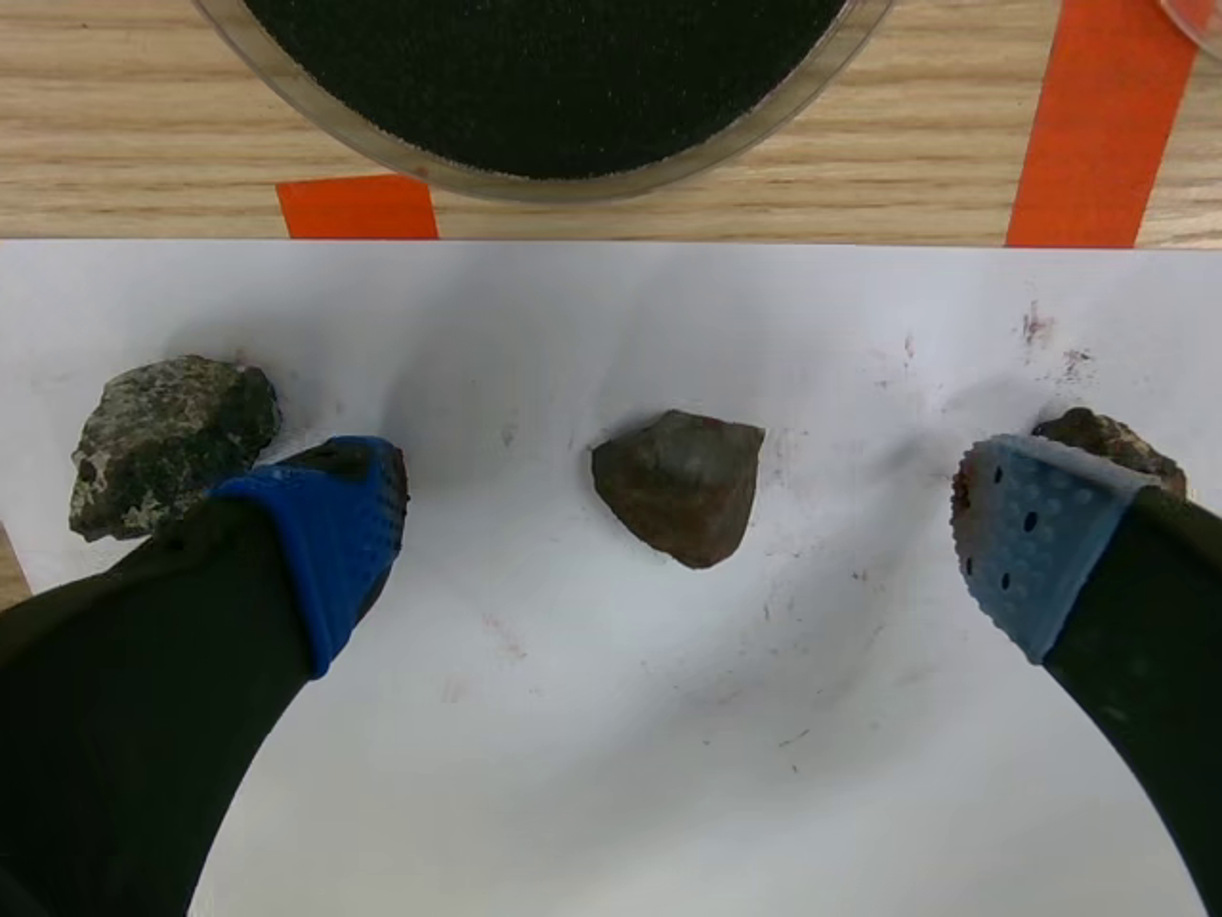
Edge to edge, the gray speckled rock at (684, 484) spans 1.0 inches.
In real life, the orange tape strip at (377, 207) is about 0.8 inches long.
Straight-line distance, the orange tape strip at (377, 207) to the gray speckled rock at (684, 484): 2.2 inches.
